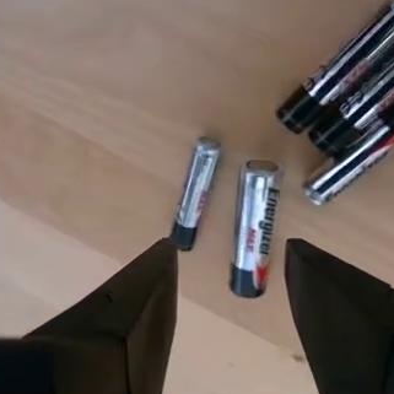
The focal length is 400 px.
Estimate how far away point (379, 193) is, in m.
0.12
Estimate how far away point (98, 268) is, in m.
0.17
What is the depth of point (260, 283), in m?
0.14
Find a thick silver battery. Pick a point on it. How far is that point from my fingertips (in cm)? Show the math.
Where the fingertips would meet: at (241, 254), depth ≈ 11.0 cm
Thick silver battery: at (257, 226), depth ≈ 12.8 cm
Ahead = object depth − fingertip depth = 12.8 − 11.0 = 1.8 cm
Right of the fingertips ≈ 0.7 cm
Down from the fingertips ≈ -0.6 cm
Distance = √(ahead² + right² + down²) = √(1.8² + 0.7² + (-0.6)²) = 2.0 cm
